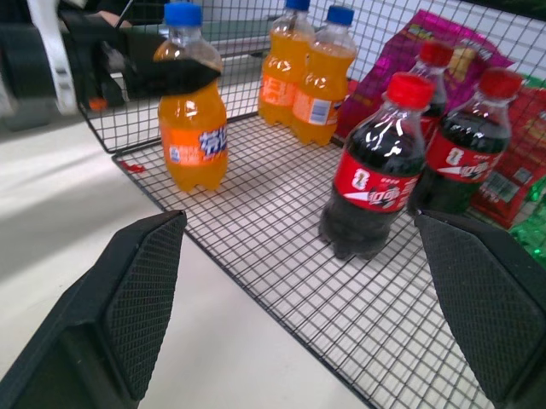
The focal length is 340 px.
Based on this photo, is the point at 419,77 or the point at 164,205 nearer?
the point at 419,77

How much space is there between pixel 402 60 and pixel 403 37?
34 mm

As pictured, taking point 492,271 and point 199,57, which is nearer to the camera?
point 492,271

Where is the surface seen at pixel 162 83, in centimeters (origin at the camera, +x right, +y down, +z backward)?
(-7.4, -8.3, -23.1)

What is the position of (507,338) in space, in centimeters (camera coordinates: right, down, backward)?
(4.6, 2.6, -6.4)

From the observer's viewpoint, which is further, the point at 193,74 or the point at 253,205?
the point at 253,205

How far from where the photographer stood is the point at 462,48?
391mm

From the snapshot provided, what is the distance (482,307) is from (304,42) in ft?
1.297

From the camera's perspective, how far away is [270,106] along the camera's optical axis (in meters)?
0.448

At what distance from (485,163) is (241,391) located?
26.9cm

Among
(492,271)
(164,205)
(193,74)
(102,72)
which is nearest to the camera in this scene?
(492,271)

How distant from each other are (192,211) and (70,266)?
0.355 ft

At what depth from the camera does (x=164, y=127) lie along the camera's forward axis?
0.283 meters

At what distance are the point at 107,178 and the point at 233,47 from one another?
0.321m

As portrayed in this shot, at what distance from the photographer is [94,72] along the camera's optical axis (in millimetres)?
213

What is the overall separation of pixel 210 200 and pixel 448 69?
314 millimetres

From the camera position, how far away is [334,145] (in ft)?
1.481

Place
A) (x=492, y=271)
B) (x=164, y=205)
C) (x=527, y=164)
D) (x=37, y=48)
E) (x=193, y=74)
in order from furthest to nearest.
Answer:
(x=527, y=164) > (x=164, y=205) > (x=193, y=74) > (x=37, y=48) > (x=492, y=271)

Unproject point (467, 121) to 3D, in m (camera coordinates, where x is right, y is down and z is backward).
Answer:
(0.170, -0.071, -0.286)

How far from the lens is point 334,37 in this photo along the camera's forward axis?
36.6 centimetres

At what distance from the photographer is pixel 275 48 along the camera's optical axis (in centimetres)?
42.0

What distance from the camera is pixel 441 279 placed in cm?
8.7

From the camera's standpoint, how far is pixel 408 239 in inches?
13.22
